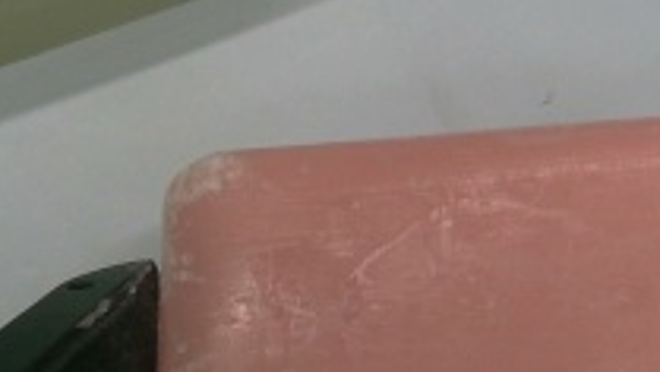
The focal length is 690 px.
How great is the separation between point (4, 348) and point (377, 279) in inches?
1.46

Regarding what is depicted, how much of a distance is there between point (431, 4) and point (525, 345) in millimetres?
85

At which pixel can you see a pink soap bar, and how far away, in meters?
(500, 360), 0.064 meters

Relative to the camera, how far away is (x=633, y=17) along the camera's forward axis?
0.129 m

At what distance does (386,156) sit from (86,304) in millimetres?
37

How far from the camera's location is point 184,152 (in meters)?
0.121

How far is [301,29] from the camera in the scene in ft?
0.434

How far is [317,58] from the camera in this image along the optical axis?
0.129 m

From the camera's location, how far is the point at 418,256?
0.070m

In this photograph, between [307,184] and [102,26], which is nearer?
[307,184]

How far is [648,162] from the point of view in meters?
0.073

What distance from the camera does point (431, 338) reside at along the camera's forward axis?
0.065 m

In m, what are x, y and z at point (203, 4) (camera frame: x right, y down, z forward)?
(-0.023, -0.034, 0.136)

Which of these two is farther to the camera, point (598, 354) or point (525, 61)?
point (525, 61)

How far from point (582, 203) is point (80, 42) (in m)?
0.099

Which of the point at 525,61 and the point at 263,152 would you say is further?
the point at 525,61

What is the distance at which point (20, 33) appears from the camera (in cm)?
12.8

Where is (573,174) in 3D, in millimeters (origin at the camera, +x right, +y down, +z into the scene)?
(27, -1, 73)
